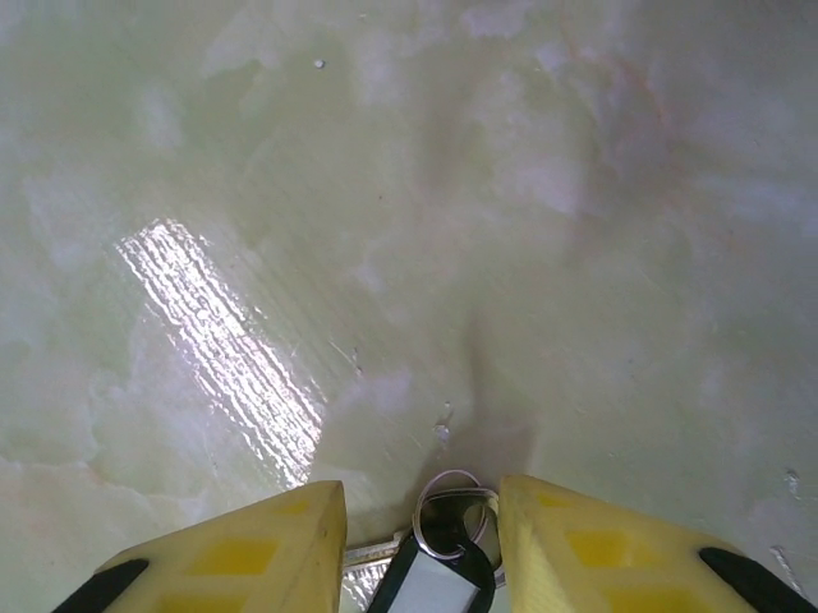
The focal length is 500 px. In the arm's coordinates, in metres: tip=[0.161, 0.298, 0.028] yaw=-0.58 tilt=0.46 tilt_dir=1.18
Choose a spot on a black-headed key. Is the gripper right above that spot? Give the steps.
Black-headed key: at (428, 581)
Spot straight below the gripper: (428, 473)
Gap right in the picture ≈ -0.001 m
Gap up in the picture ≈ -0.024 m
Picture right, in the arm's axes = (cos(yaw), sin(yaw)) = (cos(-0.58), sin(-0.58)) = (0.836, -0.548)
Picture up, in the arm's axes = (-sin(yaw), cos(yaw)) = (0.548, 0.836)
Move = gap right × picture right + gap up × picture up = -0.001 × (0.836, -0.548) + (-0.024) × (0.548, 0.836) = (-0.014, -0.020) m
Goal = tip + move = (0.161, 0.298) + (-0.014, -0.020) = (0.147, 0.278) m
Distance to move = √((-0.014)² + (-0.020)²) = 0.024 m
Lined up (within 0.02 m)? 0.024 ≥ 0.02, so no
